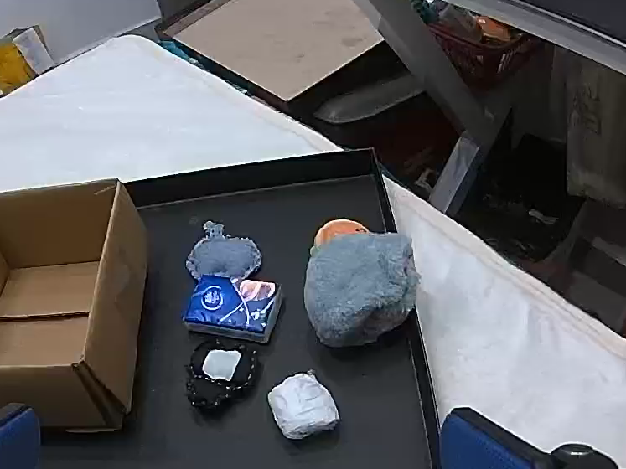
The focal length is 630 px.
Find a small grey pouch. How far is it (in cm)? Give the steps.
Position in the image: (224, 253)
Edge pixels: (194, 244), (254, 273)
Size in pixels = √((254 - 194)² + (273 - 244)²) = 67 px
Actual size ≈ 6.2 cm
Distance = focal length · actual size / size in pixels = 630 · 6.2 / 67 = 58.3 cm
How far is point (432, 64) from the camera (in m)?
0.707
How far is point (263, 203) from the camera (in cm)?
62.1
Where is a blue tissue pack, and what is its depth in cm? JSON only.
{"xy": [232, 307], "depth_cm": 51.3}
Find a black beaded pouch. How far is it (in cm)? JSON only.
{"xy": [219, 372], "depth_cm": 47.6}
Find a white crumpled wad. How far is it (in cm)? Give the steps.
Position in the image: (303, 405)
Edge pixels: (292, 375), (313, 437)
Size in pixels = √((313 - 292)² + (437 - 375)²) = 65 px
Actual size ≈ 4.7 cm
Distance = focal length · actual size / size in pixels = 630 · 4.7 / 65 = 45.6 cm
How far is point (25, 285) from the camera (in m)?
0.588
